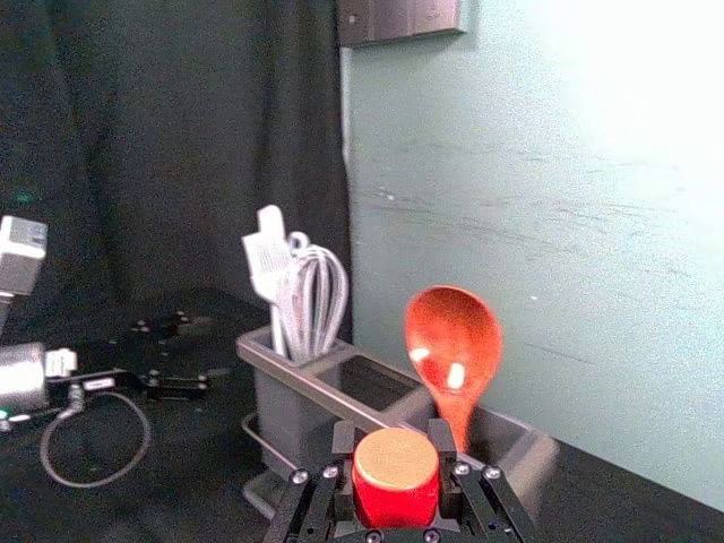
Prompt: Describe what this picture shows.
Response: A gripper holds a red cylindrical object in front of a grey utensil caddy containing a red spoon and white utensils, with a dark curtain, a pale wall and another robot arm nearby.

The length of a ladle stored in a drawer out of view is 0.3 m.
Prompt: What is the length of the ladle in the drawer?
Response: 0.3 m

Prompt: is pixel (554, 520) closer than 6.3 inches to the camera
Response: no

Prompt: What depth would a depth sensor at the camera report for the spot at (396, 476)? Give it in inches. Number only.
Response: 4.8

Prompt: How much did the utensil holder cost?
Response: I can't tell its price from the photo.

Prompt: At what distance from the camera does pixel (472, 207) appear? Give it in inches. Number only.
Response: 32.3

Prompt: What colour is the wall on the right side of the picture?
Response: Pale blue-green

